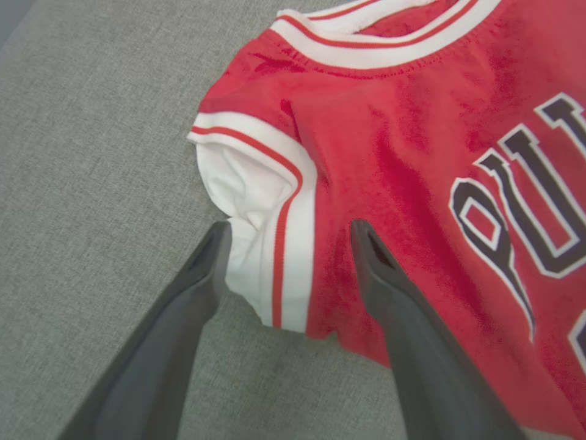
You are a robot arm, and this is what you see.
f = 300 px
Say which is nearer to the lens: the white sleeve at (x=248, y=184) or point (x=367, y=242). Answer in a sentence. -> Of the white sleeve at (x=248, y=184) and point (x=367, y=242), the one in front from the camera's view is point (x=367, y=242).
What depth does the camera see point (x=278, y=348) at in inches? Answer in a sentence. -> In this image, the depth of point (x=278, y=348) is roughly 6.0 in.
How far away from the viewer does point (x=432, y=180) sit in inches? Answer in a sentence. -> The camera's distance to point (x=432, y=180) comes out to 5.1 in.
